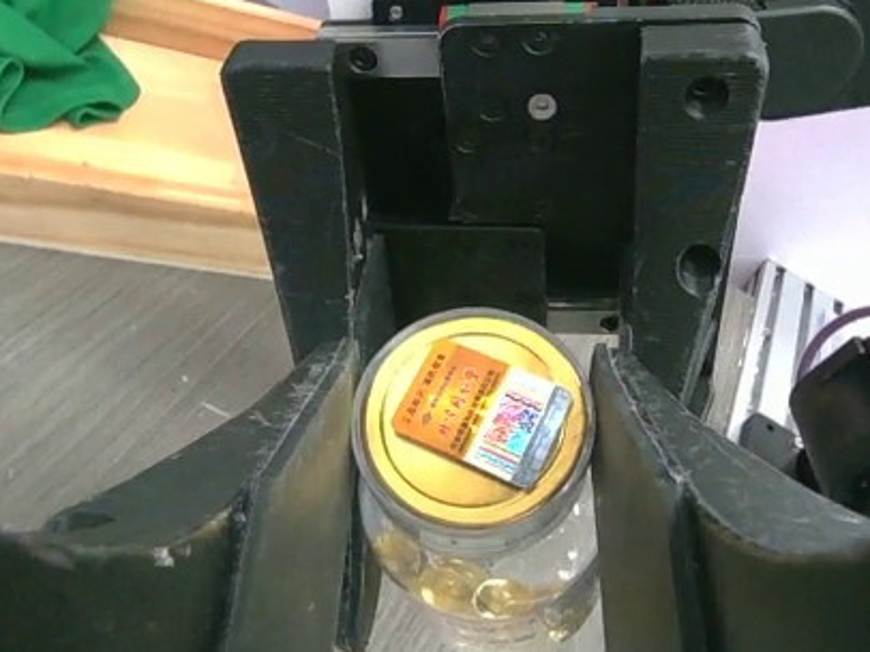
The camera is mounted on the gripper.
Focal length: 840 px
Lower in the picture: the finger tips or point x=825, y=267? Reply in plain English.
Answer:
The finger tips are lower in the picture.
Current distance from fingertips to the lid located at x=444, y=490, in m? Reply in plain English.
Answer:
The straight-line distance between the gripper tips and the lid located at x=444, y=490 is 0.028 m.
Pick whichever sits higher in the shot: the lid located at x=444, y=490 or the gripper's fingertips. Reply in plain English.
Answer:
In the shot, the gripper's fingertips appear higher than the lid located at x=444, y=490.
